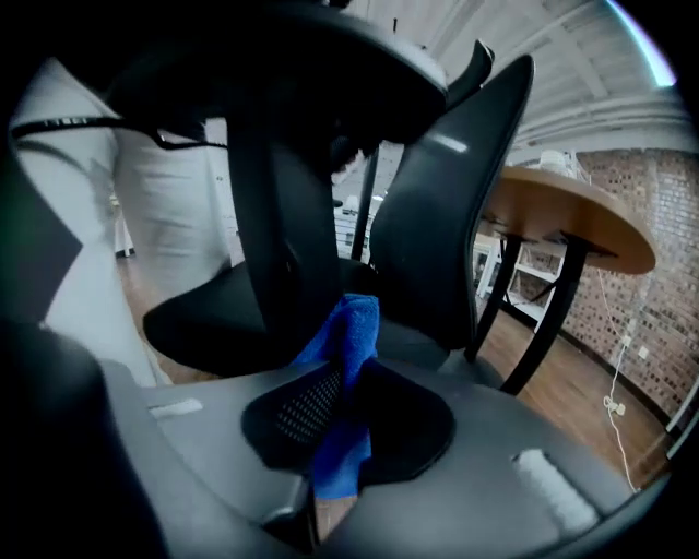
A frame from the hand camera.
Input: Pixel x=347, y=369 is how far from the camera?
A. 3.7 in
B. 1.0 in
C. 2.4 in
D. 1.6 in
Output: A.
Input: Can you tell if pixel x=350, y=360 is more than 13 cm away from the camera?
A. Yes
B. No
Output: B.
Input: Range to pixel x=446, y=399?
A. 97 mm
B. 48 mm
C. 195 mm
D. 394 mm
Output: B.
